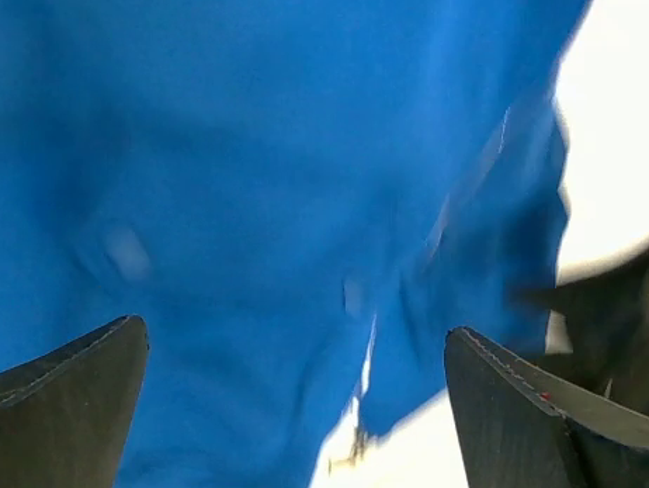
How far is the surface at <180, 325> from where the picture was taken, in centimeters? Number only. 28.3
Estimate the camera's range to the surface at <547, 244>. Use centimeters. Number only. 43.5
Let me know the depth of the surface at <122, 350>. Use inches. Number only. 5.2
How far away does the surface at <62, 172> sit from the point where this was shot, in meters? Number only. 0.234
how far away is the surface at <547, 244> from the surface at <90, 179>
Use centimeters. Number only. 34.1
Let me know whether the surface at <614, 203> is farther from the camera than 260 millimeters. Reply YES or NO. YES
